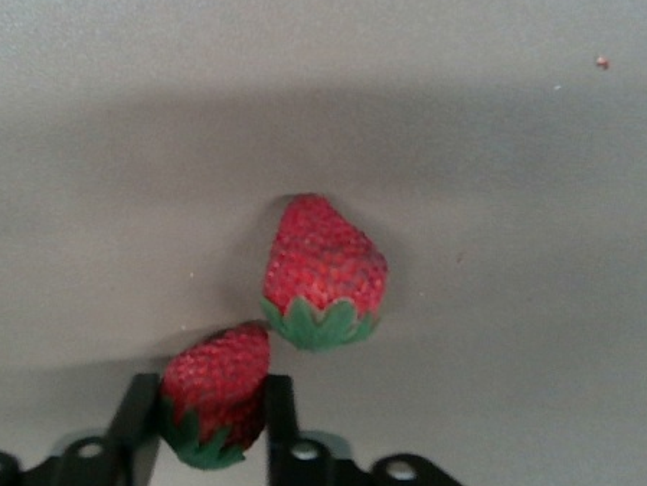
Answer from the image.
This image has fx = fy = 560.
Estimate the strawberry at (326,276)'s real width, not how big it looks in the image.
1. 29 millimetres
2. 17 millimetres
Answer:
1. 29 millimetres
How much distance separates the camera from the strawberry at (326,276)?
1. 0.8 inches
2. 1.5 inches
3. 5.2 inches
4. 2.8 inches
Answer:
3. 5.2 inches
